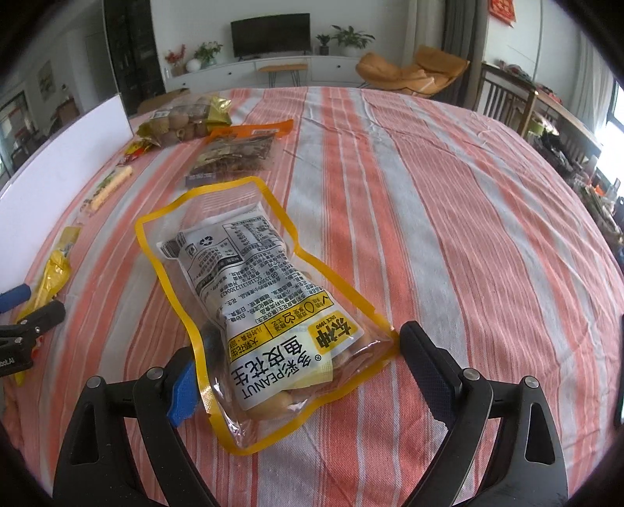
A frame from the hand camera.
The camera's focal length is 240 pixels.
Query: Depth estimate for the spot at pixel [206, 68], please.
Options: 102.1 centimeters | 193.6 centimeters
Result: 193.6 centimeters
Query: How much greater is the camera distance to the spot at pixel [143, 316] than to the spot at pixel [342, 421]?
Options: 6.6 centimeters | 28.6 centimeters | 13.7 centimeters | 3.1 centimeters
Result: 3.1 centimeters
Query: Determine the distance from the spot at pixel [143, 316] to the spot at pixel [434, 300].
Options: 8.5 centimeters | 4.1 centimeters | 17.9 centimeters
Result: 17.9 centimeters
Query: Any idea how far the spot at pixel [389, 417] is from the spot at pixel [284, 319]?
Options: 3.1 centimeters | 6.9 centimeters | 2.1 centimeters | 4.6 centimeters
Result: 6.9 centimeters
Query: What is the distance between the camera and the spot at pixel [389, 417]?
Options: 4.3 centimeters | 9.0 centimeters
Result: 9.0 centimeters
Query: Which is the closer of the two, the spot at pixel [284, 319] or the spot at pixel [434, 300]?
Options: the spot at pixel [434, 300] | the spot at pixel [284, 319]
Result: the spot at pixel [284, 319]
Query: distance camera the spot at pixel [420, 304]
Options: 19.7 centimeters | 8.1 centimeters | 30.8 centimeters | 12.6 centimeters
Result: 12.6 centimeters
